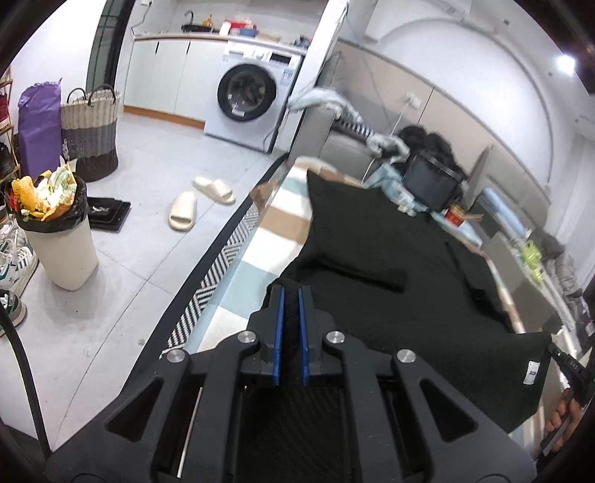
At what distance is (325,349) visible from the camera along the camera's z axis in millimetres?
76

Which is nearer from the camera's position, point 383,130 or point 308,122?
point 308,122

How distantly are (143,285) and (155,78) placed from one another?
249.3 centimetres

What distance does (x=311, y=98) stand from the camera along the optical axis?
1435 millimetres

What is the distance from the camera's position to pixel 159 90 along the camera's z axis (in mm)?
1903

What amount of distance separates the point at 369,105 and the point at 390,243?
2.361m

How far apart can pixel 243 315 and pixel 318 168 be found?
48.9 cm

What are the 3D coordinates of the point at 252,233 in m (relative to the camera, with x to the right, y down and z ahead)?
(-0.056, -0.002, 0.333)

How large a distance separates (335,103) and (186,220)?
134.0 cm

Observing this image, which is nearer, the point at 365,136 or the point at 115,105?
the point at 115,105

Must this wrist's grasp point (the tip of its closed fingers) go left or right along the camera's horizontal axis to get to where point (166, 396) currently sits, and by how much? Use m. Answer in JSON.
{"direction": "left", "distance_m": 0.035}

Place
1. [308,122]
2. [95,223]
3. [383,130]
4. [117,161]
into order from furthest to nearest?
1. [383,130]
2. [308,122]
3. [117,161]
4. [95,223]

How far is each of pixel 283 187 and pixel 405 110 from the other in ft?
8.515

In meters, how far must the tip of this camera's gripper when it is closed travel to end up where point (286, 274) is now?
0.124

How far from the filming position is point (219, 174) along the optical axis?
1508 mm

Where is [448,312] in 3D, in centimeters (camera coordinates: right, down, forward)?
(26.4, 13.1, 30.0)

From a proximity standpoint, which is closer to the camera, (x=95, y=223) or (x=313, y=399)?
(x=313, y=399)

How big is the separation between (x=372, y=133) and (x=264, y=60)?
1116mm

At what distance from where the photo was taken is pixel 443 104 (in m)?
2.017

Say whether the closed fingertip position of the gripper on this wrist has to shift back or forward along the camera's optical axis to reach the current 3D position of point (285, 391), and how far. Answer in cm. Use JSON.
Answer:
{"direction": "forward", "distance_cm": 2.2}

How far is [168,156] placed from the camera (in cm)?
148.1

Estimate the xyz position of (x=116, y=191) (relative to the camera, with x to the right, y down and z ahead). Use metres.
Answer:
(-1.000, -0.247, 1.021)

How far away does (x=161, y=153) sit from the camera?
149.2cm

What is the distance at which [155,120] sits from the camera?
2.008 m

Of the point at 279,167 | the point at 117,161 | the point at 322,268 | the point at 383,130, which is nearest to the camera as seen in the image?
the point at 322,268

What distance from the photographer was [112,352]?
0.488m

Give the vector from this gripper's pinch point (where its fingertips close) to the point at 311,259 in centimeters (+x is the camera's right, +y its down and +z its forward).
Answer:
(2.7, -0.3, 15.8)
